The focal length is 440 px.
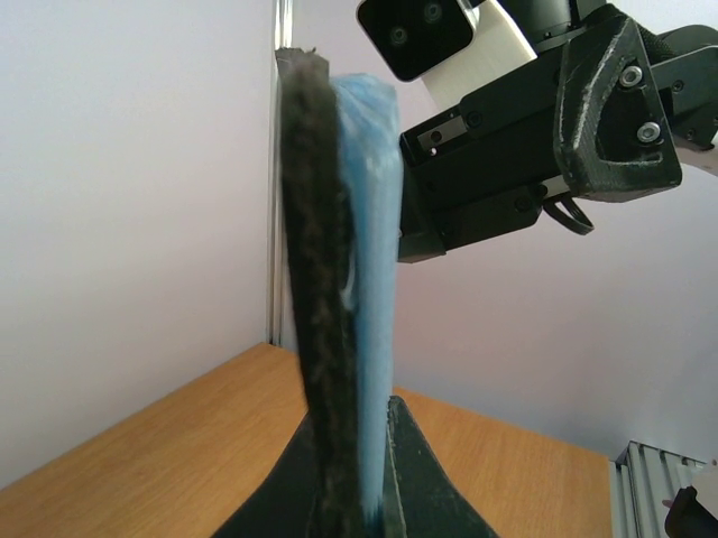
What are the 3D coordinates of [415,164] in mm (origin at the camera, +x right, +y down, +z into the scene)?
(31, -52, 225)

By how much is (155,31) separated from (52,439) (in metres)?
0.59

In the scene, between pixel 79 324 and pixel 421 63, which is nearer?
pixel 421 63

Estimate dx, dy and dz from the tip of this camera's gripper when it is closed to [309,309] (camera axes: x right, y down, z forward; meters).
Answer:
(-0.007, -0.028, -0.036)

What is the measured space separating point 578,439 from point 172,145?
33.21 inches

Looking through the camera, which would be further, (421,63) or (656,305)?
(656,305)

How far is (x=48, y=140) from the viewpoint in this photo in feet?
1.73

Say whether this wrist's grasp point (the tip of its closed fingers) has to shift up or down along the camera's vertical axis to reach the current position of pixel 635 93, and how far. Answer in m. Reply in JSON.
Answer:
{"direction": "up", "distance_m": 0.096}

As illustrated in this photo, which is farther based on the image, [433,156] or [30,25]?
[30,25]

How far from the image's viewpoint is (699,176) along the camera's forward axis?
0.61 metres

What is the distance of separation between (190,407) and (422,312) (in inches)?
17.63

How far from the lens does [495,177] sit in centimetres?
20.7

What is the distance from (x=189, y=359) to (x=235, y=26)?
1.954 feet

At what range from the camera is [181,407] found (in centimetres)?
74.2

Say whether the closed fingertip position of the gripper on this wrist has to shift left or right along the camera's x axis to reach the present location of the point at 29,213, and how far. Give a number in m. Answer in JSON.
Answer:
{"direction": "left", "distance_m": 0.393}

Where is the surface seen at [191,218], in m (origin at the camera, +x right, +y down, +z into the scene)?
(-0.280, -0.082, 0.748)

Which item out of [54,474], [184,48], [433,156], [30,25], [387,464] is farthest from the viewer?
[184,48]

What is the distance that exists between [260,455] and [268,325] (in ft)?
1.29

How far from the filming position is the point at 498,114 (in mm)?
192

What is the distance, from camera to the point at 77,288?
23.45 inches

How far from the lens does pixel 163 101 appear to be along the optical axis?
25.78 inches

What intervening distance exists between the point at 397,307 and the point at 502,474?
0.34 meters

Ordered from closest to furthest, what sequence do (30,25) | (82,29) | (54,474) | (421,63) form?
(421,63), (30,25), (82,29), (54,474)

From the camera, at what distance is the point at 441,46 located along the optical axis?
19.4cm

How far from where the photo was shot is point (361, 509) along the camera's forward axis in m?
0.06

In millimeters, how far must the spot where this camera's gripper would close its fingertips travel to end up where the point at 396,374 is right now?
825

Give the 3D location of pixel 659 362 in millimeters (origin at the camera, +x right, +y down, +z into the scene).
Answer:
(479, 153, 685)
